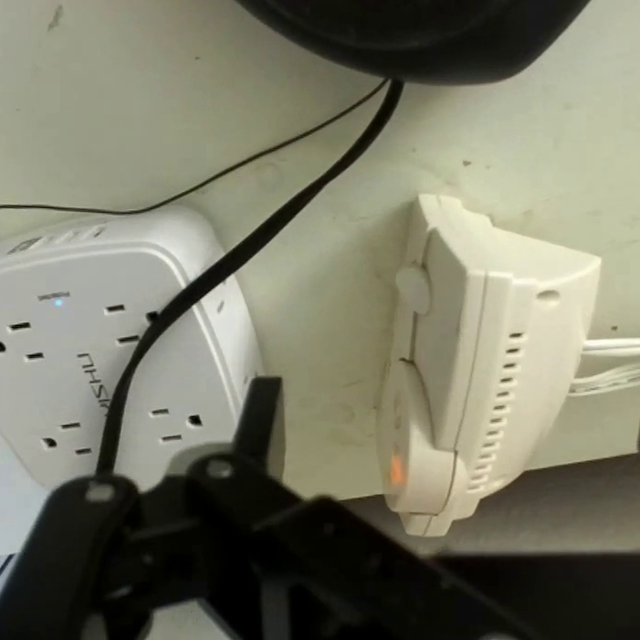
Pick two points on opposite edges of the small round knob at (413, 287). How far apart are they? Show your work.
Actual span ≈ 1.6 cm
Edges: (409, 266), (418, 313)
Apparent span = √((418 − 409)² + (313 − 266)²) = 48 px
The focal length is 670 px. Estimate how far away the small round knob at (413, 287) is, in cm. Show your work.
Depth = focal length × actual span / apparent span = 670 × 1.6 / 48 = 22.3 cm
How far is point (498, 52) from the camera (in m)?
0.185
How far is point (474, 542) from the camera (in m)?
0.311
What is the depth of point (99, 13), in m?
0.228
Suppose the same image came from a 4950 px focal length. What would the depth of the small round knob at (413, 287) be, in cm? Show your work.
Depth = focal length × actual span / apparent span = 4950 × 1.6 / 48 = 165.0 cm
